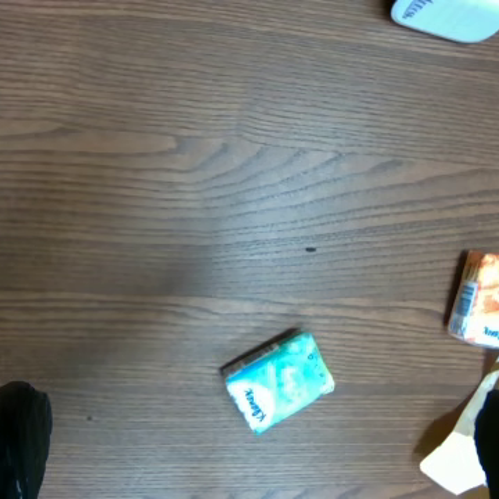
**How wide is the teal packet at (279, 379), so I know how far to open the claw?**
0.074 meters.

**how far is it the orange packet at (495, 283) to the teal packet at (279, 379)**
0.194 meters.

